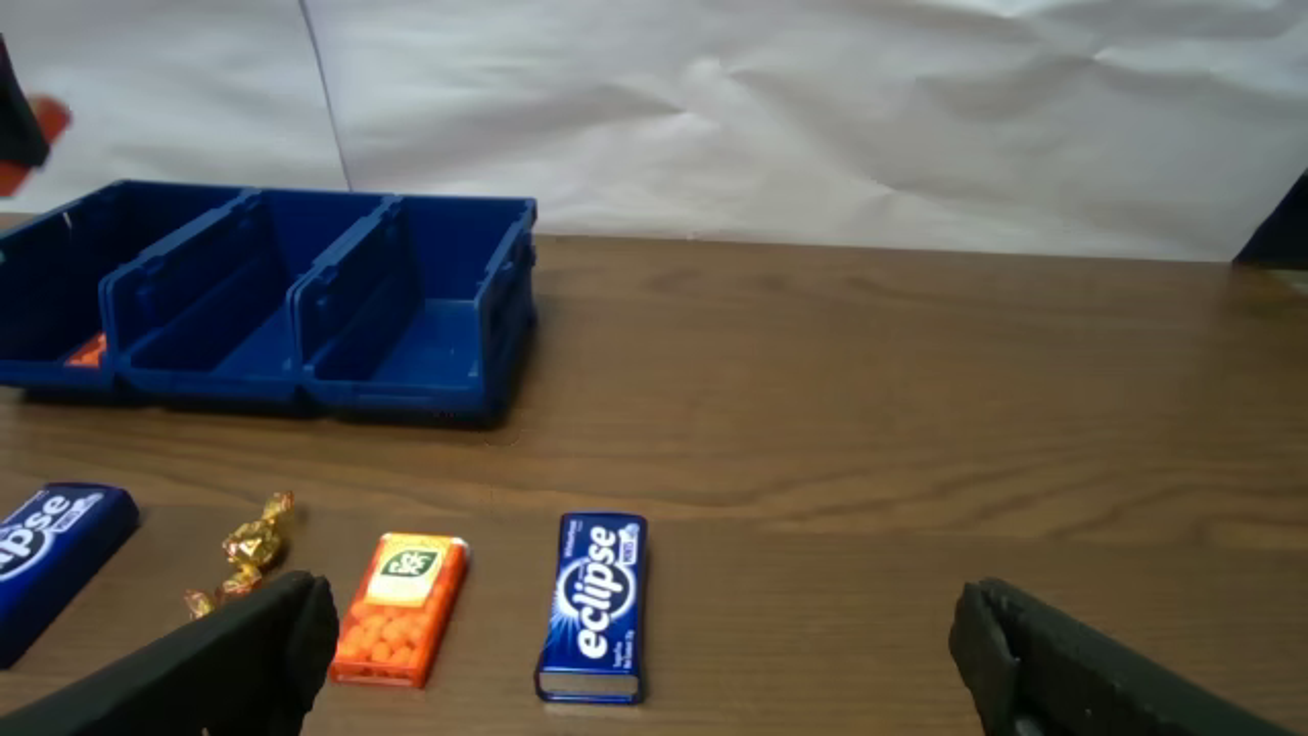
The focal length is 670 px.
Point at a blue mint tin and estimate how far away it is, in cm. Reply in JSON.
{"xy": [587, 667], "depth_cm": 24.1}
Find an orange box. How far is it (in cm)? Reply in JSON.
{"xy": [397, 614], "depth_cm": 26.3}
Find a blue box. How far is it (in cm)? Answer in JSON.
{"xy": [66, 530], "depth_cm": 28.0}
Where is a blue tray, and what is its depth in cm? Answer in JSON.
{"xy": [293, 297], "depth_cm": 34.0}
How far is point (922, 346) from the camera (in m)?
0.47
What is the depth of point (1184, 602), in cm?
29.6
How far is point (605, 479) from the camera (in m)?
0.35
